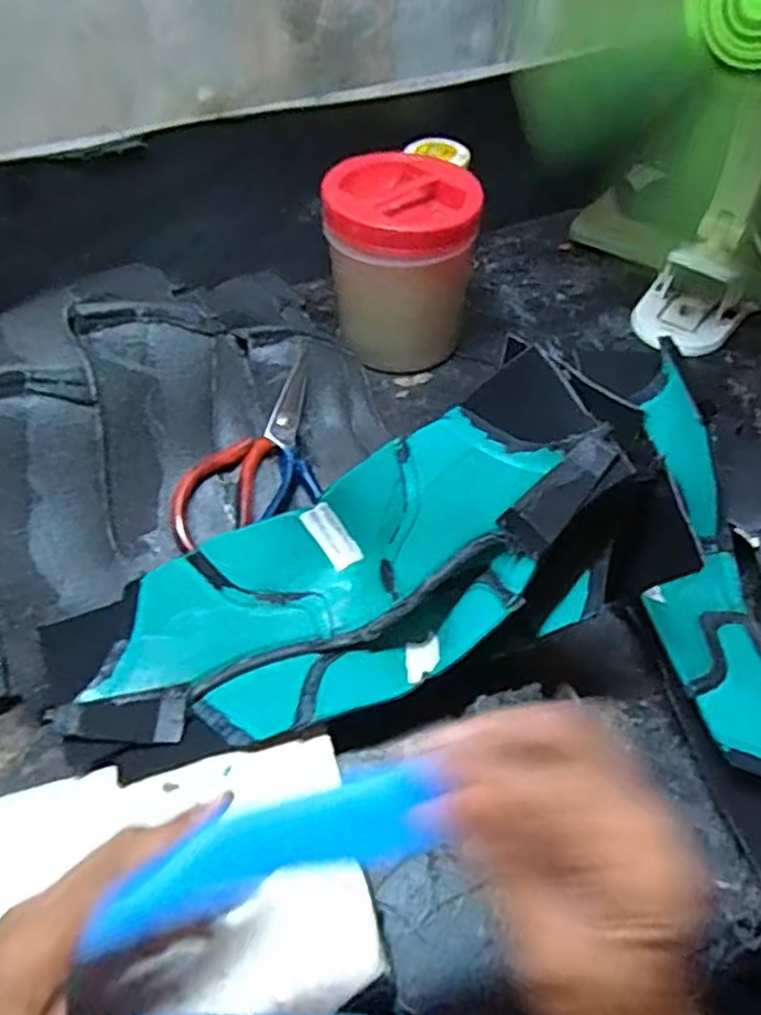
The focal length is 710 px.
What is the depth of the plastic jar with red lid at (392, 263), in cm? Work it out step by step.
Edges: (401, 151), (401, 375)
Real span ~ 18.7 cm
Apparent span = 375 - 151 = 224 px
Depth = focal length * real span / apparent span = 710 * 18.7 / 224 = 59.3 cm
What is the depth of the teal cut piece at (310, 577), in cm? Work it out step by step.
Edges: (70, 735), (616, 444)
Real span ~ 34.9 cm
Apparent span = sqrt((616 - 70)**2 + (735 - 444)**2) = 619 px
Depth = focal length * real span / apparent span = 710 * 34.9 / 619 = 40.0 cm
